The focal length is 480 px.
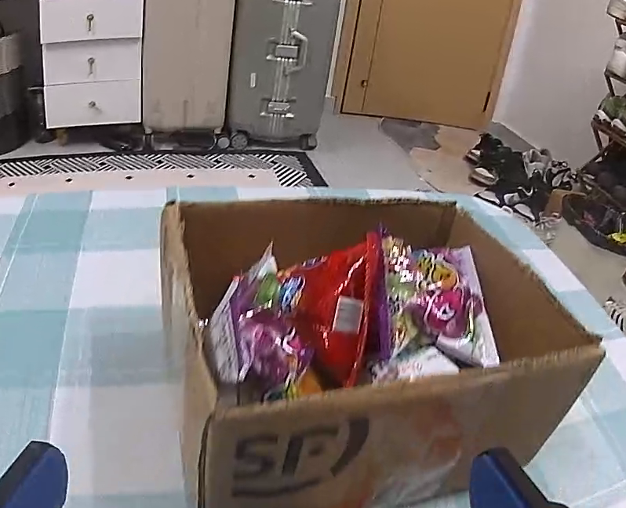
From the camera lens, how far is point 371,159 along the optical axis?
94.80 inches

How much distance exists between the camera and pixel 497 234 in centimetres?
65.4

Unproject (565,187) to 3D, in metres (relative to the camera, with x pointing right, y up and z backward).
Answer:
(1.395, 0.393, -2.383)

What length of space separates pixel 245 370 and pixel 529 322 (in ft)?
0.756

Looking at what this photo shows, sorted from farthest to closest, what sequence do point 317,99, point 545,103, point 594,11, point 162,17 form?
point 545,103 → point 594,11 → point 317,99 → point 162,17

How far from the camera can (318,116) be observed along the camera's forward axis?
7.060ft

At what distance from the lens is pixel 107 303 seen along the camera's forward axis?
0.434 meters

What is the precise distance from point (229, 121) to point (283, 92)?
0.279 metres

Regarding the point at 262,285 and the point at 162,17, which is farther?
the point at 162,17

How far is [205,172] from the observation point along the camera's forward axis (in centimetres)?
185.0

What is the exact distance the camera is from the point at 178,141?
2.043 m

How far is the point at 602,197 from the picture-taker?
2.155 metres

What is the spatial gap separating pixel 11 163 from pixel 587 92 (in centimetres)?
324.3

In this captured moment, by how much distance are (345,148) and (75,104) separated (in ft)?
4.382

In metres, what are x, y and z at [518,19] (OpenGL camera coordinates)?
(1.587, 1.811, -3.123)

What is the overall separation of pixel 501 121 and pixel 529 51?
638 mm

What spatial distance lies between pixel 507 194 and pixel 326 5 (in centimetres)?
124.8

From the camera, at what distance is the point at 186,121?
2020mm

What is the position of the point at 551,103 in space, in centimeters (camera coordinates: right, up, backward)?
(166.2, 107.7, -295.3)

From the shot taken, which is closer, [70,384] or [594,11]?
[70,384]

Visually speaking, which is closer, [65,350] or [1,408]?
[1,408]

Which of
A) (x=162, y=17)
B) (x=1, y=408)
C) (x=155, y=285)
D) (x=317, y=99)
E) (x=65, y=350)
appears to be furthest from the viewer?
(x=317, y=99)

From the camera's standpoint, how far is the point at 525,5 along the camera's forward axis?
3.076m
